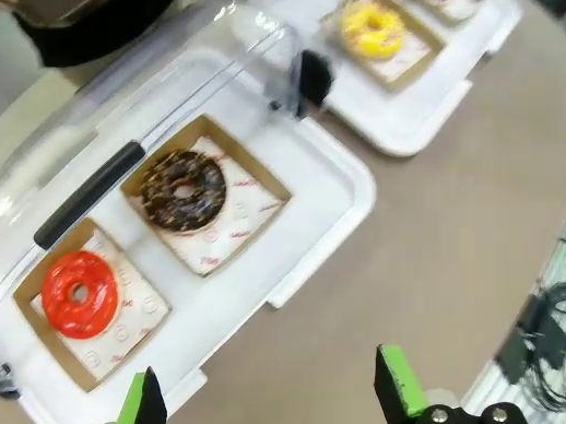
Prompt: What would you say the width of the chocolate donut near 183,169 is?
Response: The chocolate donut near 183,169 measures 3.5 inches across.

Prompt: Give the 3D distance separating the chocolate donut near 183,169 and the red donut near 79,290.
Response: The estimated distance from the red donut near 79,290 to the chocolate donut near 183,169 is 6.7 inches.

Prompt: How far away does the chocolate donut near 183,169 sit from the point where this was shot?
Response: The range from the camera to the chocolate donut near 183,169 is 16.1 inches.

